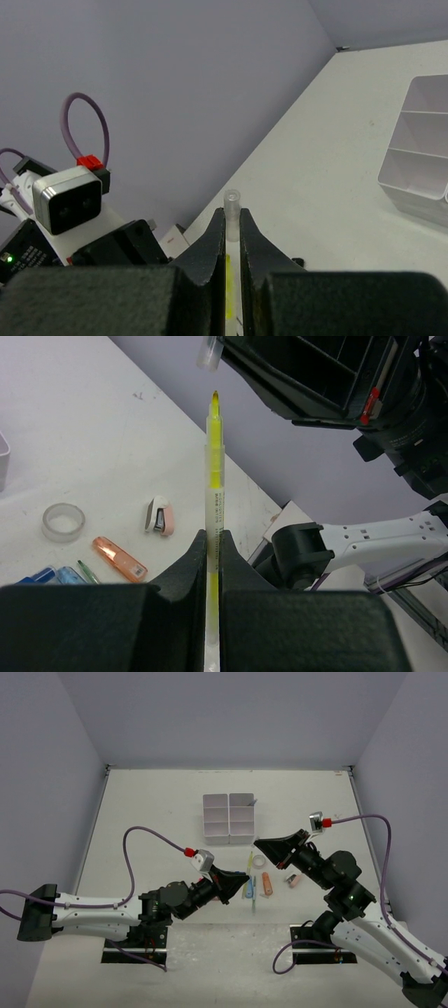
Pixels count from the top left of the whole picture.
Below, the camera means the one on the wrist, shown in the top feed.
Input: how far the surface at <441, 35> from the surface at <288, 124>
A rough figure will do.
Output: 16 in
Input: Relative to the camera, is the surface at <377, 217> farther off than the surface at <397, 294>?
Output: yep
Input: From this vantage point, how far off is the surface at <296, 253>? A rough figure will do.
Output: 21 in
